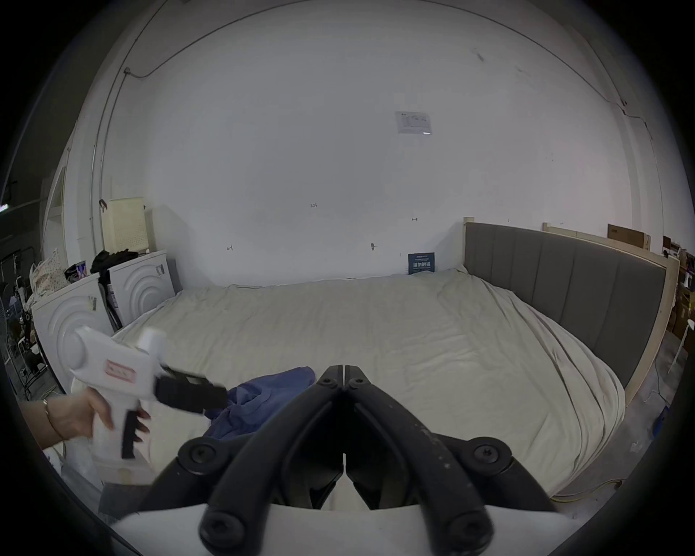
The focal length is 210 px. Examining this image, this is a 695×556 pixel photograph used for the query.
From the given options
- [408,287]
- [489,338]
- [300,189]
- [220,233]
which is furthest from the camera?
[220,233]

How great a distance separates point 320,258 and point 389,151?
79.8cm

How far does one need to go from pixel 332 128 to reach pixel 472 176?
3.102 feet

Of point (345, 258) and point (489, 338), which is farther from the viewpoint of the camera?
point (345, 258)

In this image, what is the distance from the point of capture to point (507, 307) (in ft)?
1.96

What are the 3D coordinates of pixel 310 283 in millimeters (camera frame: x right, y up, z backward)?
(-218, -29, -1191)

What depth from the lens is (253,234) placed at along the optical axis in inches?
49.30

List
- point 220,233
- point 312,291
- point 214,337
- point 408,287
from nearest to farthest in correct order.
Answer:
point 214,337 → point 408,287 → point 312,291 → point 220,233

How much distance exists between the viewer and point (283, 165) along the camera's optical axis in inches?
44.10

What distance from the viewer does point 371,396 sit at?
7.7 centimetres

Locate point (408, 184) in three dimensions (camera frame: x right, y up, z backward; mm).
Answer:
(370, 571, -1133)

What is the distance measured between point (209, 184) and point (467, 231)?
1.74m

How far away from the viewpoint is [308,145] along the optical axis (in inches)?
42.54

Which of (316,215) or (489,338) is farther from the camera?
(316,215)

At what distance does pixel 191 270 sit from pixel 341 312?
1.37 m

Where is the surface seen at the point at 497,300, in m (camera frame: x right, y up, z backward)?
(0.582, -0.084, -0.662)

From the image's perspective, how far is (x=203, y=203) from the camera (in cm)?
119.3

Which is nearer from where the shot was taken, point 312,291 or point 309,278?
point 312,291

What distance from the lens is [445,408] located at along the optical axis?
32.9cm

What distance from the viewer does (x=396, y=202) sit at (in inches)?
46.01

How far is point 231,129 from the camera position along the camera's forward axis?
1.03 m

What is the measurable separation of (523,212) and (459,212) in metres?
0.59

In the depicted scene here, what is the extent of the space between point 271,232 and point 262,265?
9.17 inches
